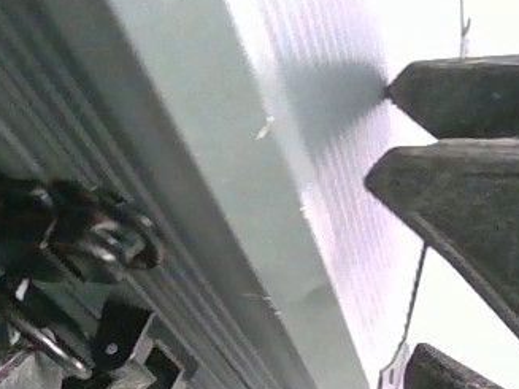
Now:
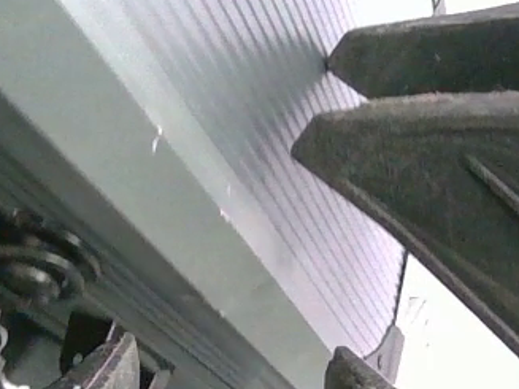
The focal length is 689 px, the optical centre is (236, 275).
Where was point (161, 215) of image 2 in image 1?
[250, 206]
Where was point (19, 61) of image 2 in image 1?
[165, 31]
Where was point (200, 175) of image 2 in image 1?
[293, 170]
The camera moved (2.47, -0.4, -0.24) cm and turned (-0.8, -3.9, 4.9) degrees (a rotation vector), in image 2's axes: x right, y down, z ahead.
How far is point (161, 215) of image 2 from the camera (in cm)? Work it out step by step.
In image 1: (250, 206)
Lens distortion: small
Without the rotation = (250, 206) rotated by (0.8, 3.9, -4.9) degrees = (291, 193)
Disparity in x = 291 - 161 = 130 px
Pixels from centre = 291 - 236 = 55 px
Depth = (focal length * move right - pixels from centre * move ahead) / disparity = (689 * 2.47 - 55 * (-0.24)) / 130 = (1701.83 - (-13.2)) / 130 = 1715.03 / 130 = 13.2 cm
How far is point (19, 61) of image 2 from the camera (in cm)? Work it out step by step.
In image 1: (165, 31)
Lens distortion: small
Without the rotation = (165, 31) rotated by (0.8, 3.9, -4.9) degrees = (191, 27)
Disparity in x = 191 - 19 = 172 px
Pixels from centre = 191 - 236 = -45 px
Depth = (focal length * move right - pixels from centre * move ahead) / disparity = (689 * 2.47 - (-45) * (-0.24)) / 172 = (1701.83 - 10.8) / 172 = 1691.03 / 172 = 9.8 cm
